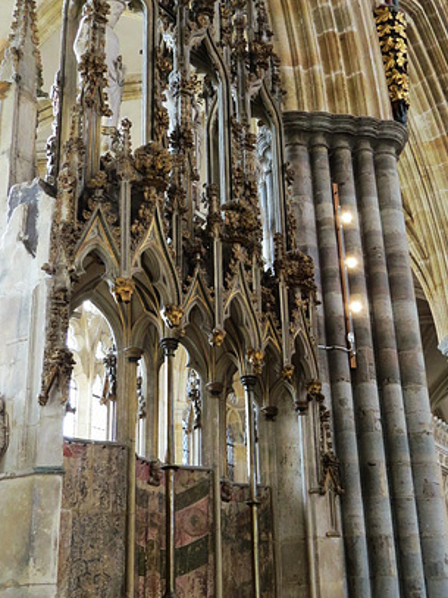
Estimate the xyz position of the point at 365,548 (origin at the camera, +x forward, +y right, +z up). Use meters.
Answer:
(7.41, 1.13, -2.01)

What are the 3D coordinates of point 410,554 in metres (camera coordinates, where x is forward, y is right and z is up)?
(7.60, 1.54, -2.10)

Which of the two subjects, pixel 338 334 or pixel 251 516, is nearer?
pixel 251 516

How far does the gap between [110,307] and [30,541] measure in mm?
1931

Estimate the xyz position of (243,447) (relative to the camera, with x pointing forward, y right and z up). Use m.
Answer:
(16.45, 0.34, -2.65)

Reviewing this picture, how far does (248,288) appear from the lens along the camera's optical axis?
266 inches

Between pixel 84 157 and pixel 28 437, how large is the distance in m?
1.87

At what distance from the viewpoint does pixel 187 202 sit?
21.7 ft

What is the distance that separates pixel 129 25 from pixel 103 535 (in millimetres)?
10478

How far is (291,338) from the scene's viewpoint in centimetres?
706

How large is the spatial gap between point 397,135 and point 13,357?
5.44 metres

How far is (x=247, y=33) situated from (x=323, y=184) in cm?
163

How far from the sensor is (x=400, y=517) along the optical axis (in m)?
7.75

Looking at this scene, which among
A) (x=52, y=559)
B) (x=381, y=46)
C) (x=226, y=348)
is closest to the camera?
(x=52, y=559)

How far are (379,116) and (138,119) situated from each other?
8126mm

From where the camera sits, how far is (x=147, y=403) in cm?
659

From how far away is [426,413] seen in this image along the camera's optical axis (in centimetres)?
828

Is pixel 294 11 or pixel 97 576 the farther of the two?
pixel 294 11

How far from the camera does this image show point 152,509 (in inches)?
238

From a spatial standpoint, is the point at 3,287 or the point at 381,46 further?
the point at 381,46

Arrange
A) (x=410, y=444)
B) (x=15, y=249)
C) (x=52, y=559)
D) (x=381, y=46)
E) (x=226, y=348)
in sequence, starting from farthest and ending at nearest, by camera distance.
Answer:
1. (x=381, y=46)
2. (x=410, y=444)
3. (x=226, y=348)
4. (x=15, y=249)
5. (x=52, y=559)

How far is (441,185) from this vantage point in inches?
604

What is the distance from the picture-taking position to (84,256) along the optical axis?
5591 millimetres
